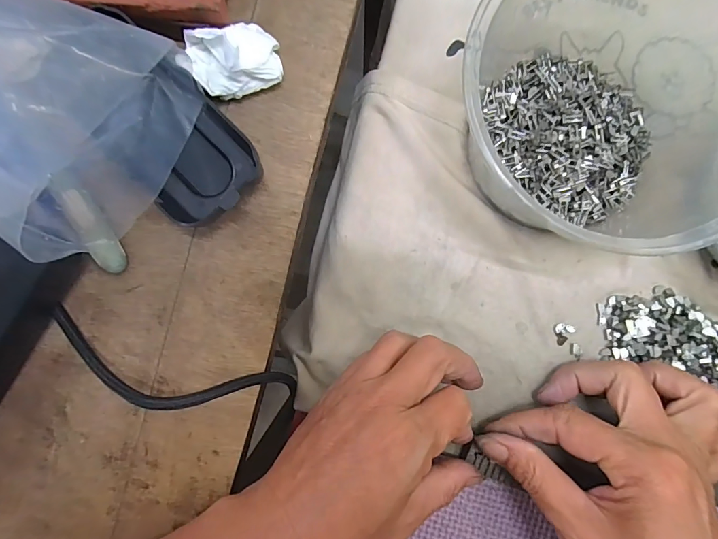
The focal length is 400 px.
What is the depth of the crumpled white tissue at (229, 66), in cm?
19.4
